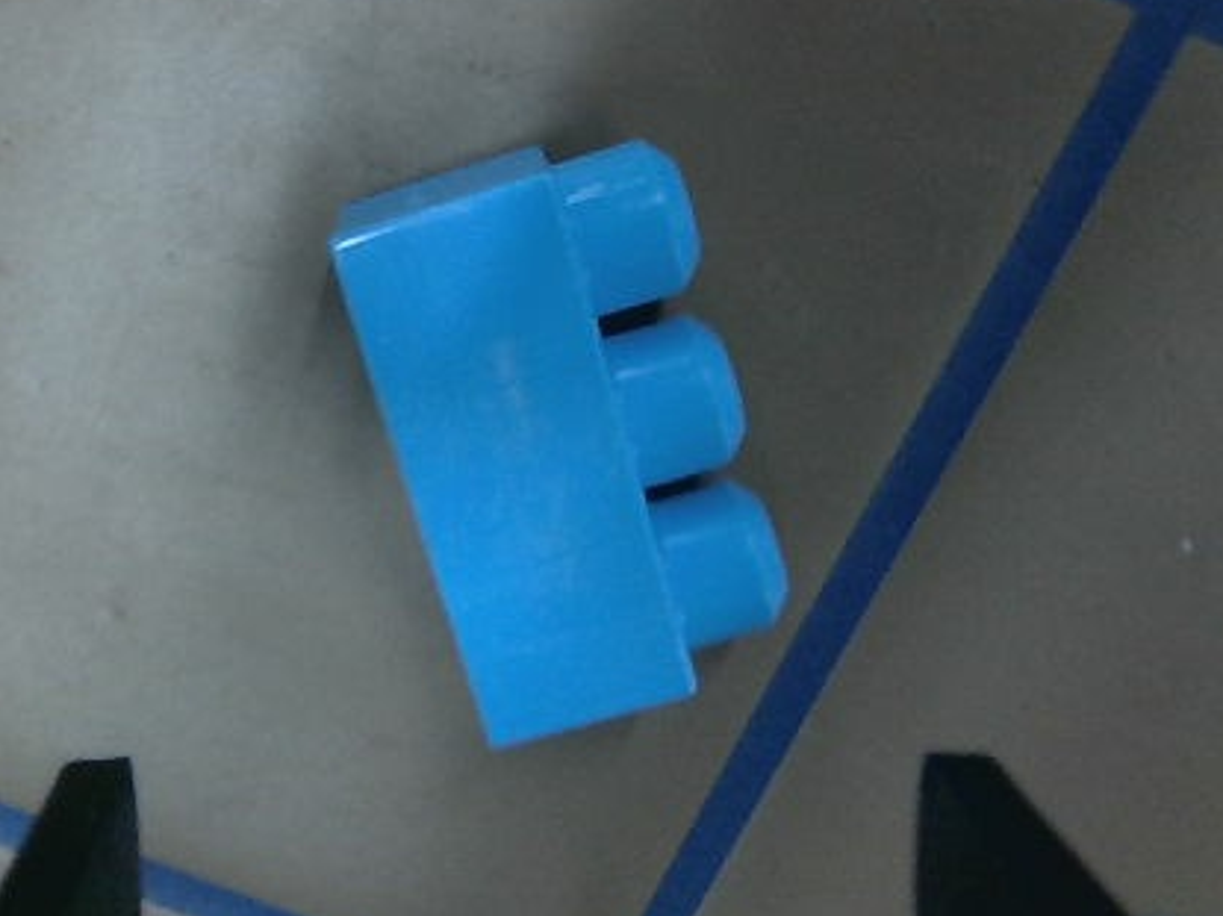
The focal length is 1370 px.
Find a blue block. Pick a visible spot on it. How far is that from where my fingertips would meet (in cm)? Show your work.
Where the fingertips would meet: at (535, 781), depth ≈ 16.0 cm
Blue block: at (534, 425), depth ≈ 22.5 cm
Ahead = object depth - fingertip depth = 22.5 - 16.0 = 6.5 cm
Right of the fingertips ≈ 0.5 cm
Down from the fingertips ≈ -3.5 cm
Straight-line distance = √(ahead² + right² + down²) = √(6.5² + 0.5² + (-3.5)²) = 7.4 cm
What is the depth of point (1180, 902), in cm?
27.9
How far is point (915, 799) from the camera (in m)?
0.274
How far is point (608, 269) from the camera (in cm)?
22.4
